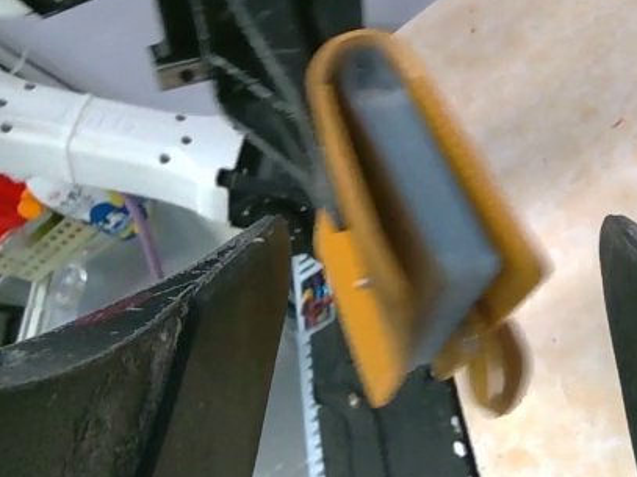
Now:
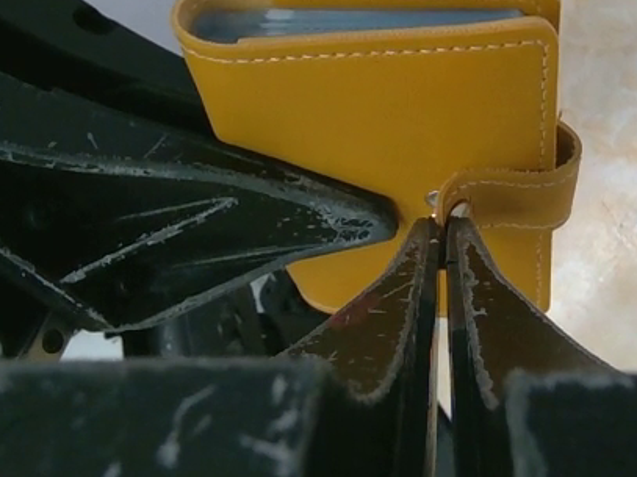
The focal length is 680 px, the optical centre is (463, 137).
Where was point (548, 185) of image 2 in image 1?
moved
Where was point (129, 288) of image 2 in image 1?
moved
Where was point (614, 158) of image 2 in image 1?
out of view
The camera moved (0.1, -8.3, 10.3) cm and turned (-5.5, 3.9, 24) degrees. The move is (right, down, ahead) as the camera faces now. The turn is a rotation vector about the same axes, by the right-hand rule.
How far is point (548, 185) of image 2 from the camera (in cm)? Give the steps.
Same point in image 1: it moved, so can't triangulate
Depth ≈ 14.6 cm
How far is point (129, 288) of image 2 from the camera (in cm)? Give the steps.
Same point in image 1: it moved, so can't triangulate
Depth ≈ 16.9 cm
